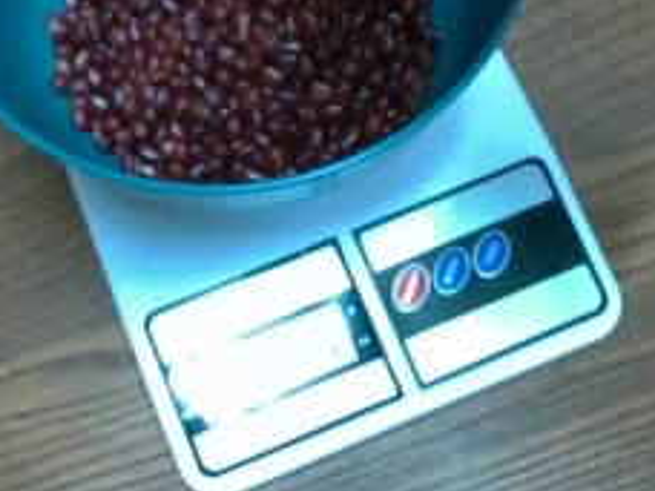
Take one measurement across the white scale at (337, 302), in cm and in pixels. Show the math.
Real size ≈ 15.1 cm
Edge pixels: (134, 341), (565, 172)
Size in the image = √((565 − 134)² + (341 − 172)²) = 463 px
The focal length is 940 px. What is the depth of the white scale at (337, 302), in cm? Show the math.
Distance from the camera = focal length × real size ÷ size in the image = 940 × 15.1 ÷ 463 = 30.7 cm
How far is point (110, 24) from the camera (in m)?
0.297
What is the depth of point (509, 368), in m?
0.298
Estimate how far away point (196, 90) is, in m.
0.279
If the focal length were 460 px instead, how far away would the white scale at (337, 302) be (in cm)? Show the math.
Distance from the camera = focal length × real size ÷ size in the image = 460 × 15.1 ÷ 463 = 15.0 cm
